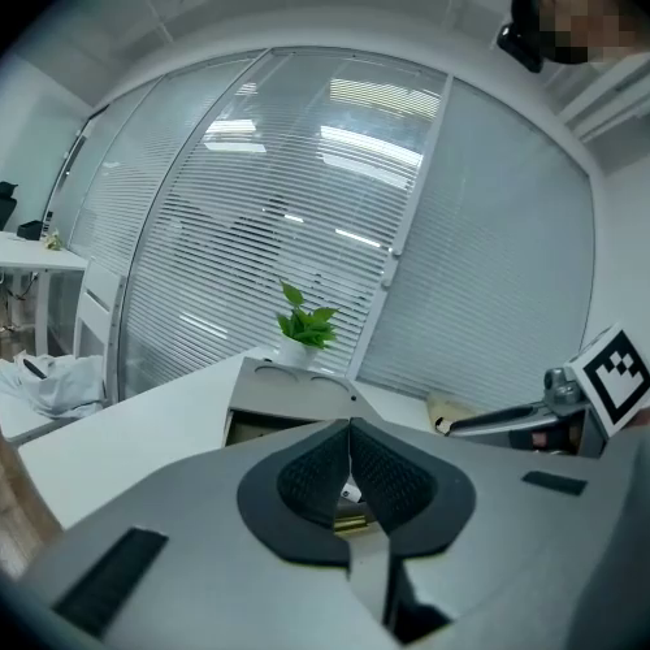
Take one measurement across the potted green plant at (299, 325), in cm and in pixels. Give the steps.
Physical size ~ 14.0 cm
Edges: (279, 323), (333, 329)
Size in the image = sqrt((333 - 279)**2 + (329 - 323)**2) = 54 px
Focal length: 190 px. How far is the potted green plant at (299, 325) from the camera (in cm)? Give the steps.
Depth = focal length * physical size / size in the image = 190 * 14.0 / 54 = 49.3 cm
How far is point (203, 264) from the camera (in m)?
0.606
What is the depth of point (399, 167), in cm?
58.2
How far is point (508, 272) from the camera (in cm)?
61.9
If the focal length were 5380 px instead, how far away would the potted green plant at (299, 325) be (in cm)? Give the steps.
Depth = focal length * physical size / size in the image = 5380 * 14.0 / 54 = 1394.8 cm
